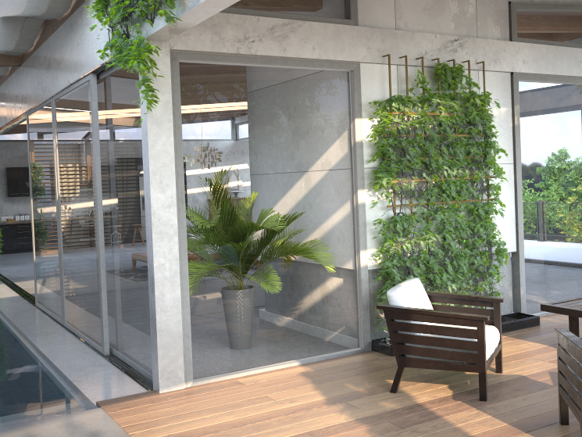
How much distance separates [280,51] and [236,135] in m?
0.82

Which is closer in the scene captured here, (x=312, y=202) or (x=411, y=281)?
(x=411, y=281)

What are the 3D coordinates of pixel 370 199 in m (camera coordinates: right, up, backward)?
(0.74, 0.17, -6.40)

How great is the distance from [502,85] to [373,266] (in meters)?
2.49

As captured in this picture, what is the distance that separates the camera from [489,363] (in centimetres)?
498

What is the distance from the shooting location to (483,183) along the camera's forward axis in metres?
6.97

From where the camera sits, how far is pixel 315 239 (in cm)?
613

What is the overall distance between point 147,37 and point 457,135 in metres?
3.10

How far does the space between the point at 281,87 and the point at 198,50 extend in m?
0.82

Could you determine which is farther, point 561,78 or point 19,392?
point 561,78

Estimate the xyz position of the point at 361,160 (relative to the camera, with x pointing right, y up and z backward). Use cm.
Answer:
(64, 53, -631)

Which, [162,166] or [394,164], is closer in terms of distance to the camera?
[162,166]

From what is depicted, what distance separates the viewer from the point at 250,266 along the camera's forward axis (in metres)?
5.82

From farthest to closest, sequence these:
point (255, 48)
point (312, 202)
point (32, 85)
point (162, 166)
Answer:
1. point (32, 85)
2. point (312, 202)
3. point (255, 48)
4. point (162, 166)

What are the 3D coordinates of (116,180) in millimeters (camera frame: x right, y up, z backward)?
(-1618, 356, -6442)

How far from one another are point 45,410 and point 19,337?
302 cm

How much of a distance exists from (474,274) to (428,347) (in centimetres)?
197

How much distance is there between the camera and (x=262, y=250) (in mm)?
5876

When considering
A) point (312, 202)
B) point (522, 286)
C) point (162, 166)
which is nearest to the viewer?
point (162, 166)

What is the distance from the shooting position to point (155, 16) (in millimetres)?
4498

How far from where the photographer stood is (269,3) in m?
5.85

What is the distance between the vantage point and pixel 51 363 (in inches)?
263

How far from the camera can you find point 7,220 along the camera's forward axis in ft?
61.0
